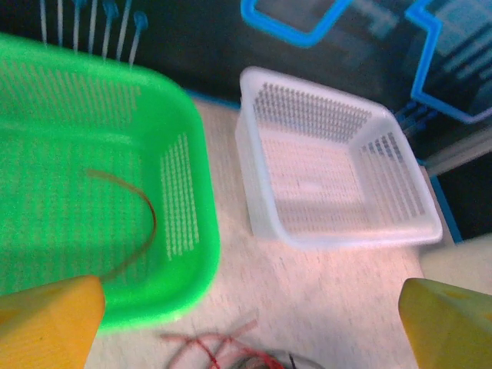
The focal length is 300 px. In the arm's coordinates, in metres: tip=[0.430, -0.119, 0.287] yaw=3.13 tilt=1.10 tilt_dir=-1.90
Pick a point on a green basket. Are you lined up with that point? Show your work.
Green basket: at (184, 231)
Going straight down, the gripper lands at: (112, 337)
Offset right in the picture ≈ 0.043 m
Offset up in the picture ≈ 0.102 m
Picture right, in the arm's axes = (cos(yaw), sin(yaw)) = (cos(3.13), sin(3.13)) = (-1.000, 0.012)
Picture up, in the arm's axes = (-sin(yaw), cos(yaw)) = (-0.012, -1.000)
Move = offset right × picture right + offset up × picture up = 0.043 × (-1.000, 0.012) + 0.102 × (-0.012, -1.000) = (-0.044, -0.101) m
New position = tip + move = (0.430, -0.119) + (-0.044, -0.101) = (0.386, -0.220) m
Length of the move = √((-0.044)² + (-0.101)²) = 0.110 m
Lined up (within 0.02 m)? 0.110 ≥ 0.02, so no
